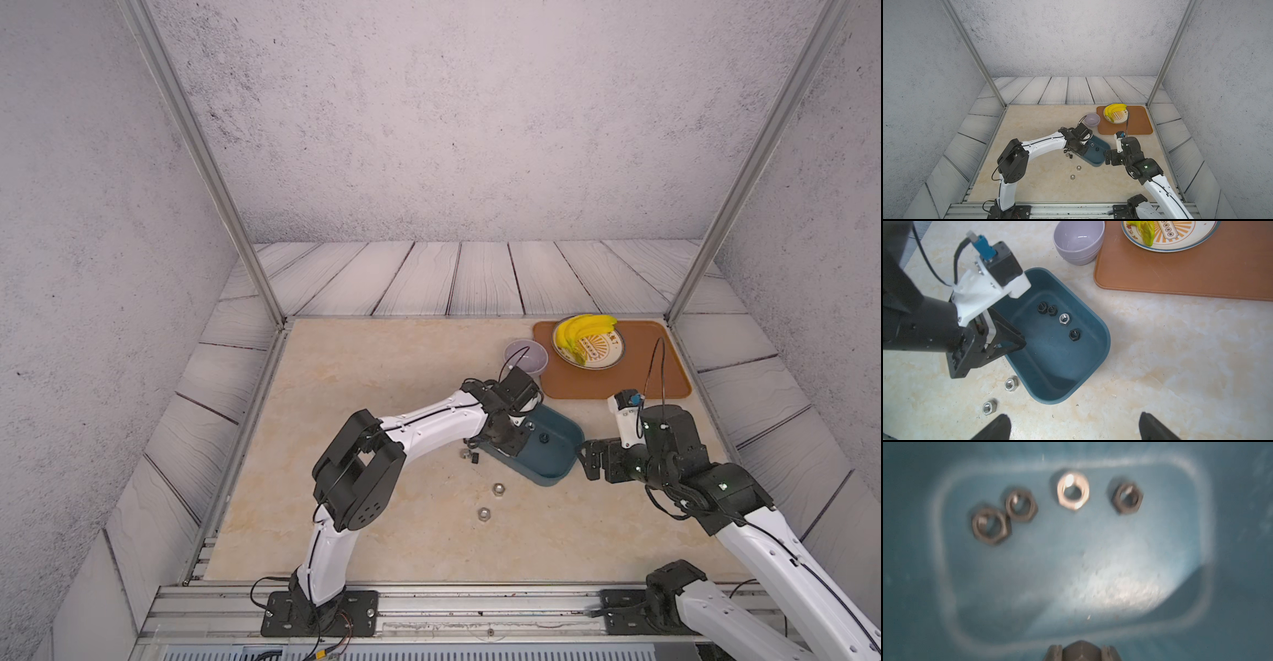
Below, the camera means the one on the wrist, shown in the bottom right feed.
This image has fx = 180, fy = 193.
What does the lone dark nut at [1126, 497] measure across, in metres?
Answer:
0.022 metres
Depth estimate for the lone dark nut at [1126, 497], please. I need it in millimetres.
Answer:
137 millimetres
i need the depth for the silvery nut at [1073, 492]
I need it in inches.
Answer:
5.3 inches
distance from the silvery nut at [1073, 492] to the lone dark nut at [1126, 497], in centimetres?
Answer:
4.2 centimetres
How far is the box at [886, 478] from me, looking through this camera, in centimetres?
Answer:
9.8 centimetres
